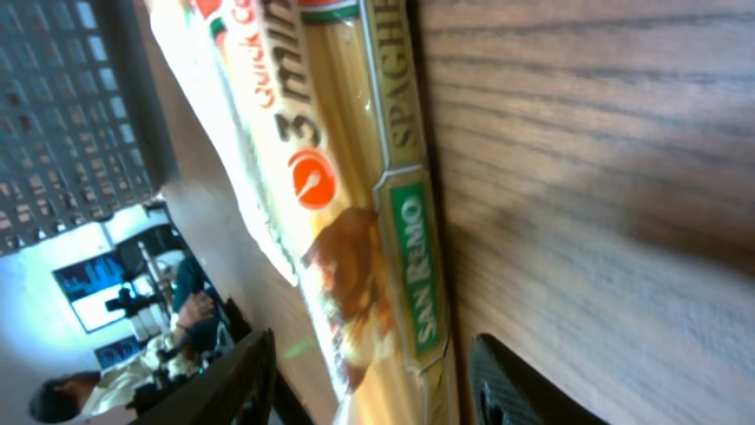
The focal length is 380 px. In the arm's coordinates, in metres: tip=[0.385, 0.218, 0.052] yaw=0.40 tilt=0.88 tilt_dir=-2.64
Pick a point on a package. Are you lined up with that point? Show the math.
Package: pixel (291, 69)
Where the gripper would land if lowered straight down: (515, 257)
Offset right in the image ≈ -0.053 m
Offset up in the image ≈ 0.058 m
Image right, in the arm's axes = (cos(yaw), sin(yaw)) = (cos(0.40), sin(0.40)) = (0.921, 0.389)
Image up, in the arm's axes = (-sin(yaw), cos(yaw)) = (-0.389, 0.921)
Move = offset right × image right + offset up × image up = -0.053 × (0.921, 0.389) + 0.058 × (-0.389, 0.921) = (-0.071, 0.033) m
New position = tip + move = (0.385, 0.218) + (-0.071, 0.033) = (0.314, 0.251) m
Length of the move = √((-0.071)² + 0.033²) = 0.078 m
Lined up (within 0.02 m)? 0.078 ≥ 0.02, so no
